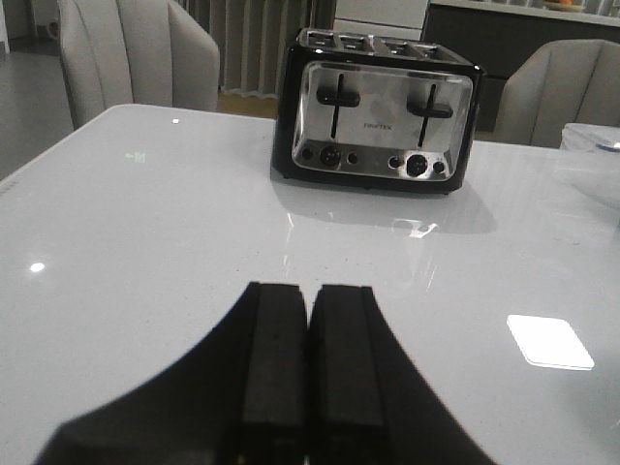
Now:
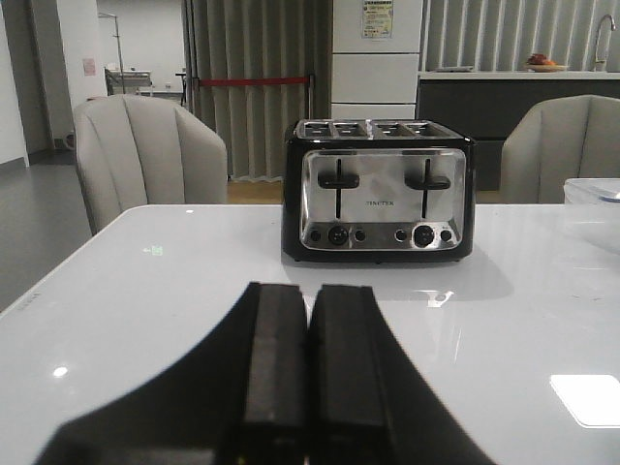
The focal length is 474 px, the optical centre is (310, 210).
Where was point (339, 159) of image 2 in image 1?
[341, 74]
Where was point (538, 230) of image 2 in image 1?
[529, 171]
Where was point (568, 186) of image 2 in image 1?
[567, 130]
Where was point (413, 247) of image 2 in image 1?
[404, 176]
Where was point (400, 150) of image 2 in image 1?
[406, 71]
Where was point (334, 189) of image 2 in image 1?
[333, 106]
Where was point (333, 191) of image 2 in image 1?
[331, 108]
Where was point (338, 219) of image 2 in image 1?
[333, 139]
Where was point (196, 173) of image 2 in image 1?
[186, 78]
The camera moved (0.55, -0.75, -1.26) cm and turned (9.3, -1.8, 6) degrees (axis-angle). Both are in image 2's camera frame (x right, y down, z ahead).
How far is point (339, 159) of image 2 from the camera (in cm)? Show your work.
In image 1: (341, 74)
Lens distortion: small
Without the rotation = (341, 74) rotated by (-9.3, 1.8, -6) degrees = (345, 151)
Disparity in y = 151 − 159 = -8 px, too small to triangulate
Depth by eye ≈ 61.1 cm
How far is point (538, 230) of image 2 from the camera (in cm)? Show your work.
In image 1: (529, 171)
Lens distortion: small
Without the rotation = (529, 171) rotated by (-9.3, 1.8, -6) degrees = (545, 224)
Disparity in x = 545 − 538 = 7 px, too small to triangulate
Depth by eye ≈ 79.6 cm
